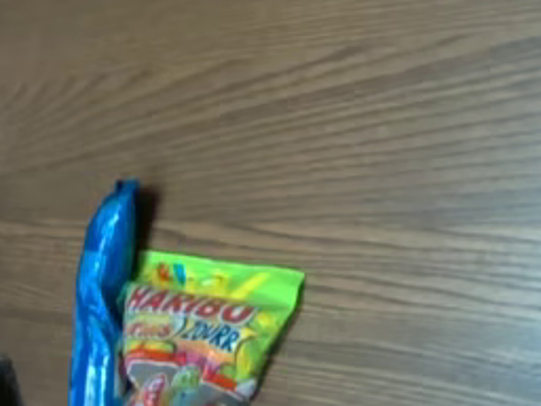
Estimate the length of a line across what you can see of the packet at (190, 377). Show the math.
Real size ≈ 8.8 cm
Edges: (120, 345), (245, 402)
Apparent size = √((245 − 120)² + (402 − 345)²) = 137 px
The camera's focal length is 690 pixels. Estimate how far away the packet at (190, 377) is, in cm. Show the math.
Depth = focal length × real size ÷ apparent size = 690 × 8.8 ÷ 137 = 44.3 cm
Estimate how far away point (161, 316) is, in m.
0.445
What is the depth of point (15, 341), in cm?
55.0
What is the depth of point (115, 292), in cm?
48.0
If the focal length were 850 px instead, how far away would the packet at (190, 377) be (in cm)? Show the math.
Depth = focal length × real size ÷ apparent size = 850 × 8.8 ÷ 137 = 54.6 cm
